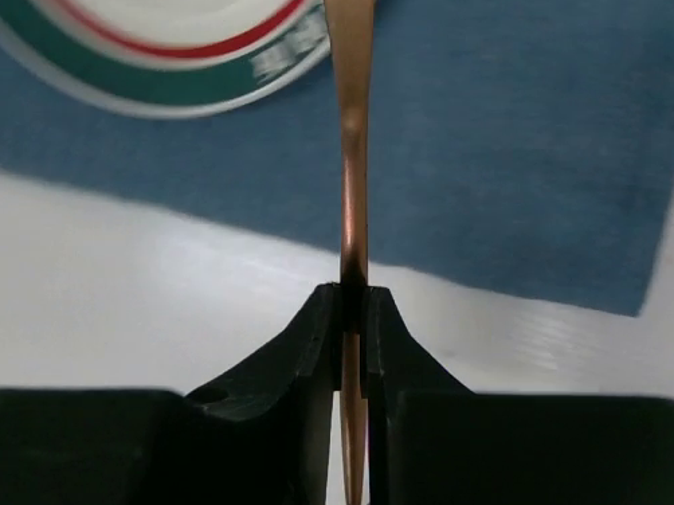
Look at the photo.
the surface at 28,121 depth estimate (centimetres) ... 25.5
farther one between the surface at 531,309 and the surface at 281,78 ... surface at 531,309
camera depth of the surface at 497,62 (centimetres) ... 20.5
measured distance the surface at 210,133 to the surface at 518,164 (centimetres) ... 13.6
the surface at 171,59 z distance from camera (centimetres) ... 22.5
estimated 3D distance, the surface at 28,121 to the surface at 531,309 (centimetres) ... 25.1
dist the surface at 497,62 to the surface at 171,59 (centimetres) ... 13.6
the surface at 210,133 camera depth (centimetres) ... 23.8
